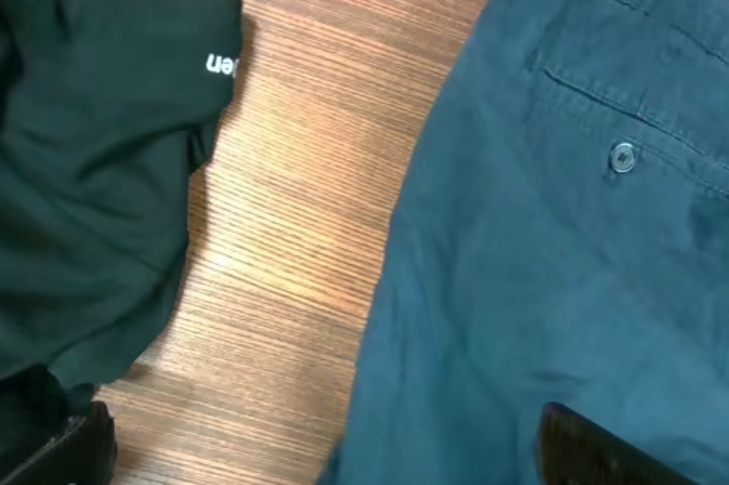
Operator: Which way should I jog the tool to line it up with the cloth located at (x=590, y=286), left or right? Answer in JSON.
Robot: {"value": "right"}
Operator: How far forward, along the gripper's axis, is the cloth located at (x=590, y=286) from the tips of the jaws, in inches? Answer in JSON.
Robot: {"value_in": 6.0}
